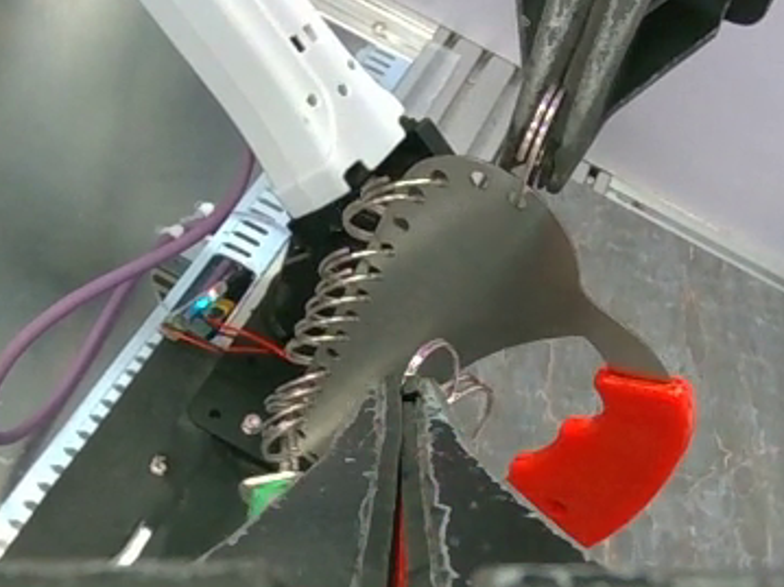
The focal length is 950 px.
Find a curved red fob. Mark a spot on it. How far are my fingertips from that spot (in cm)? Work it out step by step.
Where the fingertips would meet: at (402, 397), depth: about 15.0 cm
Curved red fob: at (592, 478), depth: about 21.4 cm
Ahead = object depth - fingertip depth = 21.4 - 15.0 = 6.4 cm
Right of the fingertips: about 4.3 cm
Down from the fingertips: about 2.6 cm
Total distance = sqrt(ahead^2 + right^2 + down^2) = sqrt(6.4^2 + 4.3^2 + 2.6^2) = 8.1 cm
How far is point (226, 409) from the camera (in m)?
0.504
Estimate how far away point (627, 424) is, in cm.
20.0
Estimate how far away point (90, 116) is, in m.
0.601
